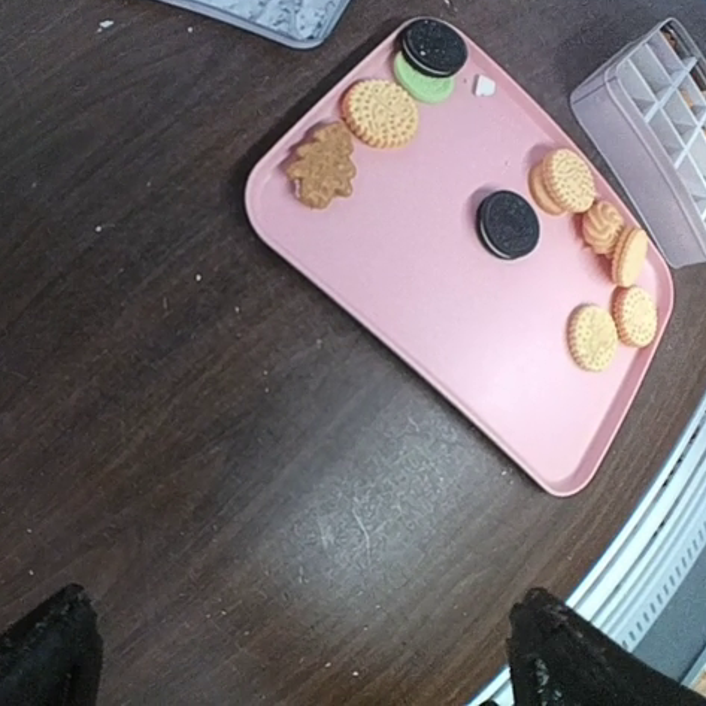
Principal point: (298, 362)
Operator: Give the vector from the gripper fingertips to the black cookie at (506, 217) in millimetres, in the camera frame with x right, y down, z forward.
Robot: [133, -148, 205]
